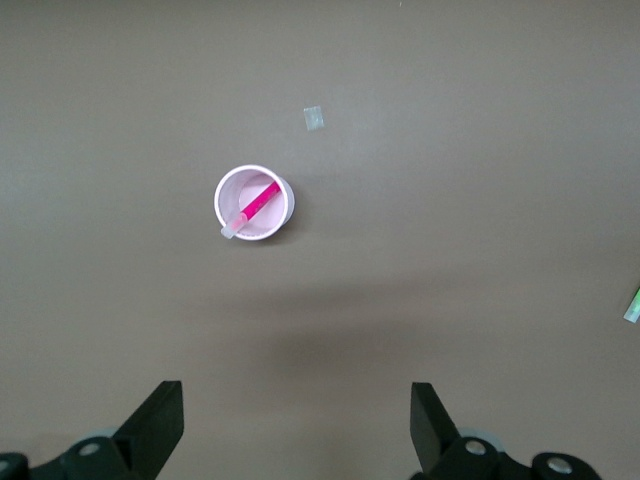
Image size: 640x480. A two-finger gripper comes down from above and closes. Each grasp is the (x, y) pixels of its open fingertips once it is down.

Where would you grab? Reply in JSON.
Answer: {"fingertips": [[208, 206], [274, 217]]}

